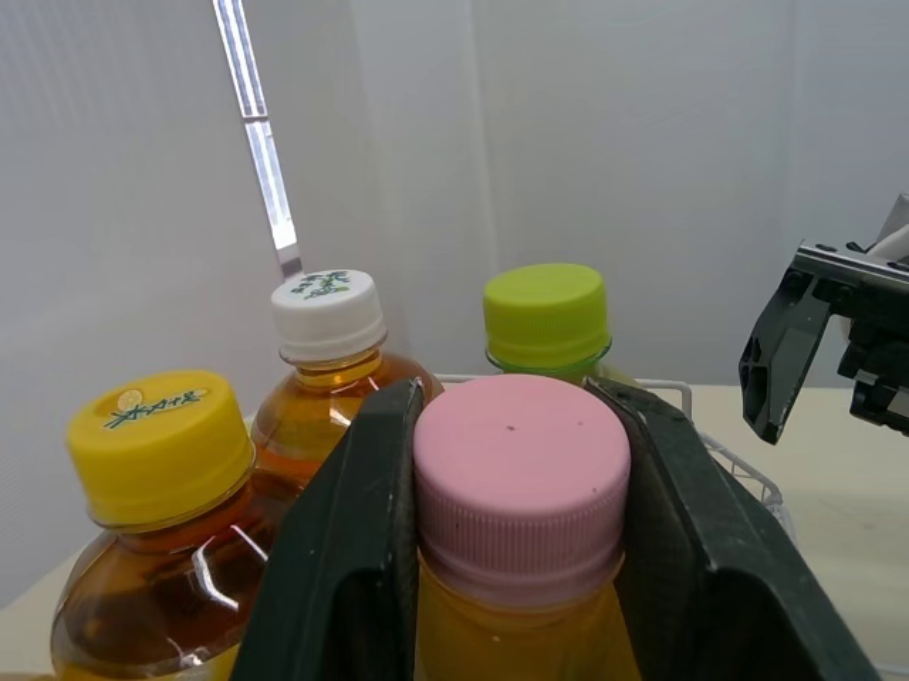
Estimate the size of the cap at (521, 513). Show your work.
True span ~ 3.6 cm
Edges: (521, 375), (521, 606)
Span in pixels = 606 - 375 = 231 px
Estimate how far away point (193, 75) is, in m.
0.70
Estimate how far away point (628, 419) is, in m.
0.08
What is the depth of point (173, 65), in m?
0.68
